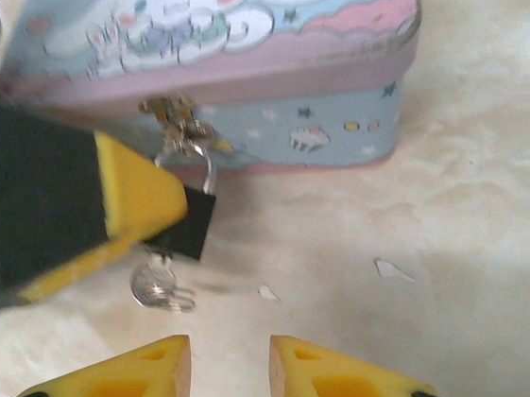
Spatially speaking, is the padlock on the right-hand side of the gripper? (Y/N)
N
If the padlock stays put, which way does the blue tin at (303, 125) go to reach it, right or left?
Left
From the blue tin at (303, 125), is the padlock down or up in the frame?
Down
